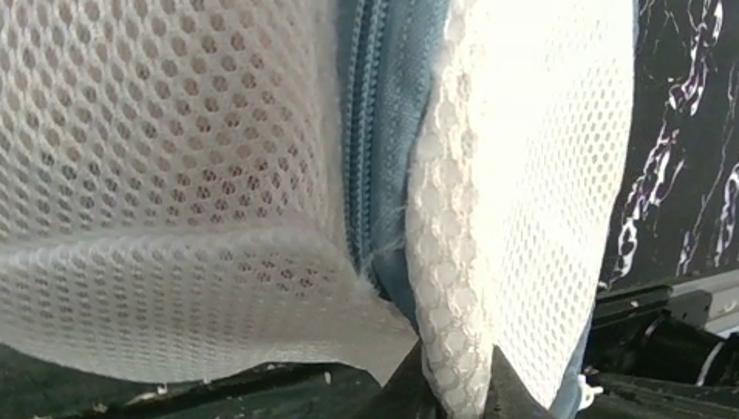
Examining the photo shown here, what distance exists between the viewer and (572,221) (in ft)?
0.559

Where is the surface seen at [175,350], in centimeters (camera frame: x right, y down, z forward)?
(-4.8, 3.6, 17.4)

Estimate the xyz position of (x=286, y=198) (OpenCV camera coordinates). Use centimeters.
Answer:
(-1.6, -0.2, 14.4)

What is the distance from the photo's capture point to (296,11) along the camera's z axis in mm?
132

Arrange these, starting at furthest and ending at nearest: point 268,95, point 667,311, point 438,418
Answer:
point 667,311 > point 268,95 > point 438,418

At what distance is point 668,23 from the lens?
0.413 meters

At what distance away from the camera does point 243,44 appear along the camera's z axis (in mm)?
140

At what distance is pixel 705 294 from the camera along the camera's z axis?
0.546 metres

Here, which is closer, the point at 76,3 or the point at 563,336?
the point at 76,3

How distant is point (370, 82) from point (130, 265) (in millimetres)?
78

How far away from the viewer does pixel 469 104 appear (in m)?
0.106

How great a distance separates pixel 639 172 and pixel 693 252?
5.20 inches

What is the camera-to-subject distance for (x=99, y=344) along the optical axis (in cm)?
17.4

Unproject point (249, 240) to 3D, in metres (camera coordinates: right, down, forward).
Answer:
(-0.025, 0.007, 0.149)

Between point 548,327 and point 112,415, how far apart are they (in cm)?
17.5

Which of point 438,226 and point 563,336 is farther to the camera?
point 563,336

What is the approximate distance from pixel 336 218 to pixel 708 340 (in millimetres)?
417

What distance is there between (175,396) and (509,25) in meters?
0.216

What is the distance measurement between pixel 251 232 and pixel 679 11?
37.5 centimetres

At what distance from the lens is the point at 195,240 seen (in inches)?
6.02

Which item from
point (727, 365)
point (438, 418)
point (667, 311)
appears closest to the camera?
point (438, 418)

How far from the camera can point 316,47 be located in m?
0.128

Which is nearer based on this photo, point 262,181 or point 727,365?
point 262,181
